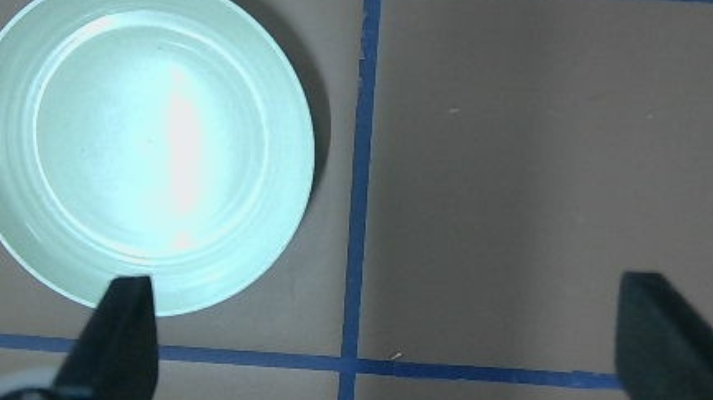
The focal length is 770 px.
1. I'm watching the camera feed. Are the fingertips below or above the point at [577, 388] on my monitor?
Above.
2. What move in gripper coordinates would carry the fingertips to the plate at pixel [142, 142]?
Left 126 millimetres, down 43 millimetres, forward 282 millimetres.
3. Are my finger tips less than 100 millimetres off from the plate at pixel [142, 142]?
No.
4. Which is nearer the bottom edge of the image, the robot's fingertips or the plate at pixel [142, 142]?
The robot's fingertips.
